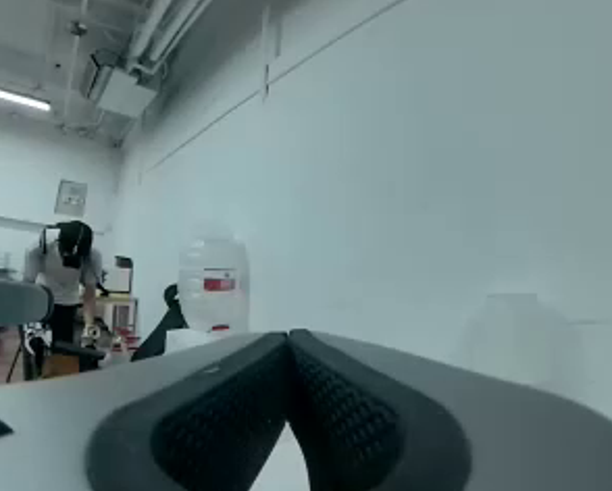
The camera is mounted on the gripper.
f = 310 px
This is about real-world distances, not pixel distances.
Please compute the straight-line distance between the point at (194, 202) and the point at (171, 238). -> 0.50 meters
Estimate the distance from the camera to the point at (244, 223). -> 1.68 meters
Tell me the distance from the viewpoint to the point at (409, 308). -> 0.92 meters
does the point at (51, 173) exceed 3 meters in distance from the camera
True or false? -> true
